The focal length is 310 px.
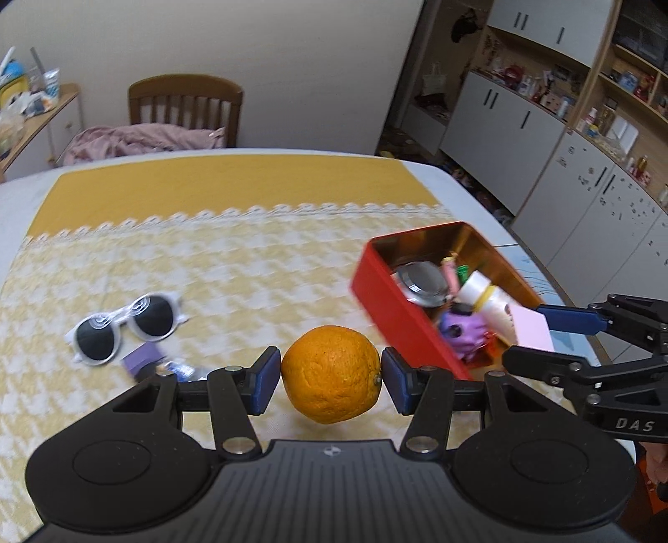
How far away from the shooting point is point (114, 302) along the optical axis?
26.4 centimetres

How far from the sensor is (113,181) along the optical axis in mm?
390

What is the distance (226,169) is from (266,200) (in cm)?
10.6

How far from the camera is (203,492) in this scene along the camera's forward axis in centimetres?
4.4

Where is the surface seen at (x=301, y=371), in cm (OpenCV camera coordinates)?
(-1.3, 4.0, 13.1)

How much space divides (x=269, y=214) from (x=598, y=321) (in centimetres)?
38.4

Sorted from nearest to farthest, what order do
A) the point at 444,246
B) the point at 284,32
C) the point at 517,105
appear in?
the point at 444,246 → the point at 284,32 → the point at 517,105

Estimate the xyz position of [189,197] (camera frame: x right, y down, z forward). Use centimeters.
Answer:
(-20.0, -11.4, 39.9)

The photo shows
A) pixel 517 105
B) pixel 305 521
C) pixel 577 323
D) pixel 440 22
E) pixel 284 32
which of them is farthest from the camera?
pixel 440 22

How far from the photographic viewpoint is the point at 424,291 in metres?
0.324

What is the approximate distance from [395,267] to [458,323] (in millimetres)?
121

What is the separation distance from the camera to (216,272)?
0.324 meters

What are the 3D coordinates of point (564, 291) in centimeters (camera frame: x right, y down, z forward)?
(153.9, 8.7, 165.0)

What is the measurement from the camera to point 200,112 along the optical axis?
3.016 feet

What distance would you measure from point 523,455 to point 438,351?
0.677ft

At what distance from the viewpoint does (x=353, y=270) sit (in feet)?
1.221

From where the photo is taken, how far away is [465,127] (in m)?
2.184

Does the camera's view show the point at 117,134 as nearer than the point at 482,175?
Yes

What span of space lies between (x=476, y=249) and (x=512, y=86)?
2.521 meters

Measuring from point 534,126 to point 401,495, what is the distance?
2.352 metres

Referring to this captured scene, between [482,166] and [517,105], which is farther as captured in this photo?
[482,166]

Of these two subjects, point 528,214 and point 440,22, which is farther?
point 440,22

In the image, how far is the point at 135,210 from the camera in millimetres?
358
